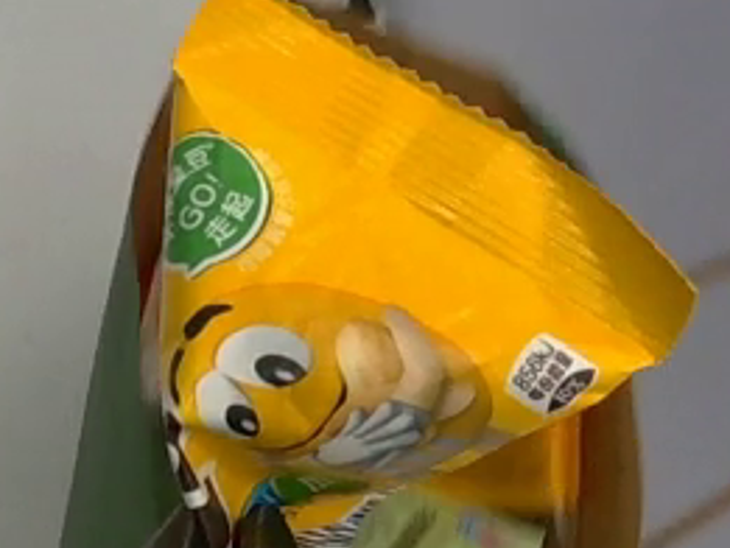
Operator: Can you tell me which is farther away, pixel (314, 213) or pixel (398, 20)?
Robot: Pixel (398, 20)
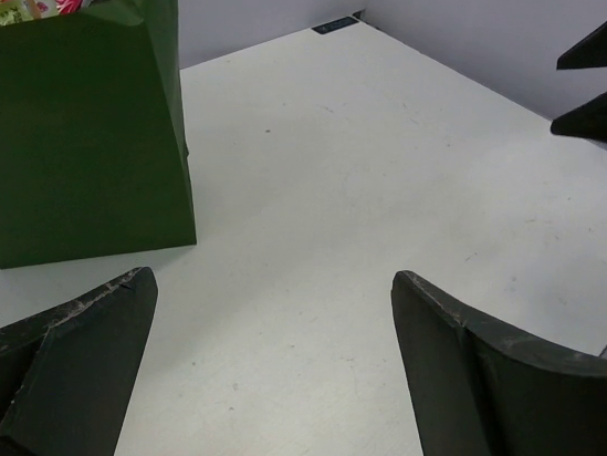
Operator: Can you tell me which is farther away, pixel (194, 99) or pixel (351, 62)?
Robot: Pixel (351, 62)
